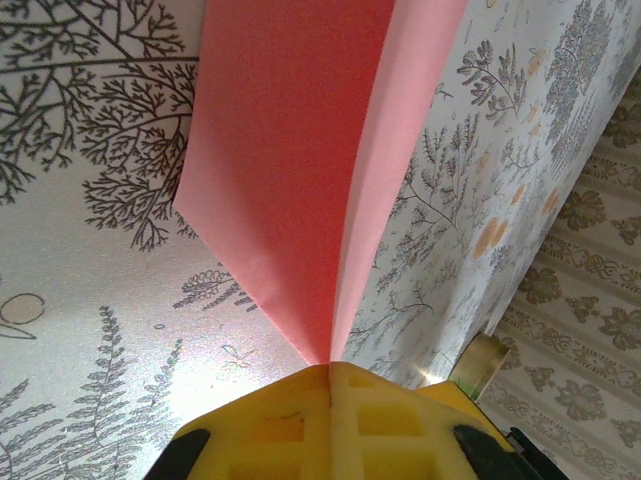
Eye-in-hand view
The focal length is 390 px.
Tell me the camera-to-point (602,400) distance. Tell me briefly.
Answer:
Seen from the camera, point (602,400) lies at a depth of 608 mm.
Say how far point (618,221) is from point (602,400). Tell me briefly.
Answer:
A straight line from point (618,221) to point (602,400) would be 282 mm long.
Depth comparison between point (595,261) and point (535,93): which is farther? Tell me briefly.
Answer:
Ranking point (595,261) and point (535,93) by depth, the farther comes out as point (595,261).
